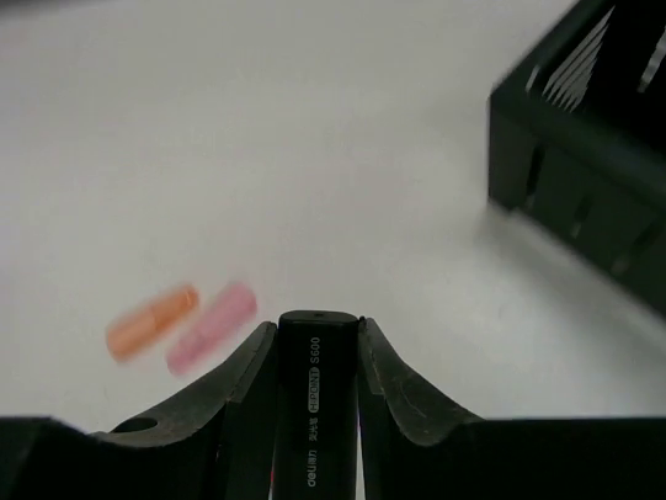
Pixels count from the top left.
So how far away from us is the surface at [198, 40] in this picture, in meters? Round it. It's roughly 0.46 m from the lens.
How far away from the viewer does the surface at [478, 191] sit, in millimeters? Approximately 340 mm.
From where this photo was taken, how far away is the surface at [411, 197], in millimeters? The camera is 353 mm from the surface at [411, 197].
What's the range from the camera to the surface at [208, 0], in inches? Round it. 18 in, roughly.
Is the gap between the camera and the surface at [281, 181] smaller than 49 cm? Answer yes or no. yes
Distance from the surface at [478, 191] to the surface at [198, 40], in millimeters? That's roughly 296 mm.
